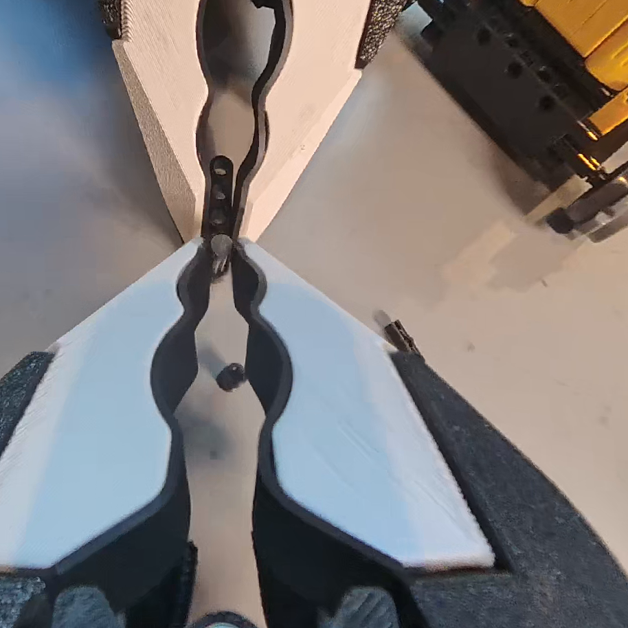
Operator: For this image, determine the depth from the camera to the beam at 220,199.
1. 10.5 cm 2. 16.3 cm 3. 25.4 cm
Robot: 2
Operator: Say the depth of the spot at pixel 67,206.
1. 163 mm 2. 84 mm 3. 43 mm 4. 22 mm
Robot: 1
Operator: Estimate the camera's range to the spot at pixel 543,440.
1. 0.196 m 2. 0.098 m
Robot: 1
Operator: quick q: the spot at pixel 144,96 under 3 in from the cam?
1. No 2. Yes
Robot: 1
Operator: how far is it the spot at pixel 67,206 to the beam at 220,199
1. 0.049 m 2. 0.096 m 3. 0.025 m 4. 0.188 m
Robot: 1
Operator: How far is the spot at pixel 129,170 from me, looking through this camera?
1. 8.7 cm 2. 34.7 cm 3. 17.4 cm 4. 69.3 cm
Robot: 3
